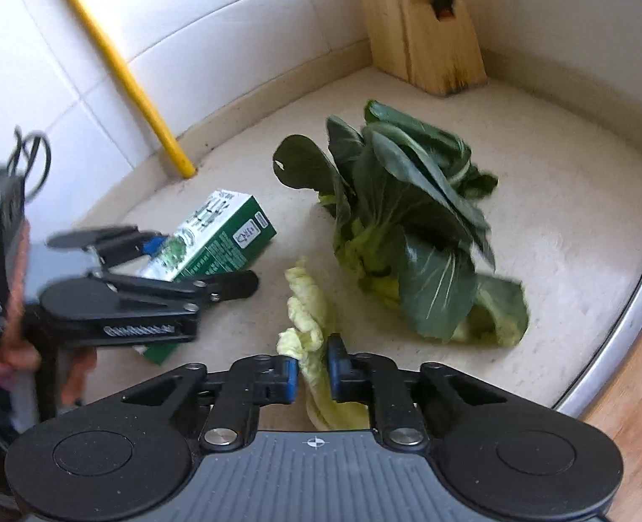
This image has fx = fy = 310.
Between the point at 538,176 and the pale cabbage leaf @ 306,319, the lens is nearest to the pale cabbage leaf @ 306,319.
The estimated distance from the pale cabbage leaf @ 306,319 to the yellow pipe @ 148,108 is 35 cm.
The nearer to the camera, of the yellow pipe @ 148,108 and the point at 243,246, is the point at 243,246.
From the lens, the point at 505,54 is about 27 cm away.
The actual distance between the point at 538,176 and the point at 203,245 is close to 25 cm.
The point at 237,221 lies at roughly 21 cm from the camera.
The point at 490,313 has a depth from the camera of 14 cm.
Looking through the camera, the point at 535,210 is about 18 cm away.
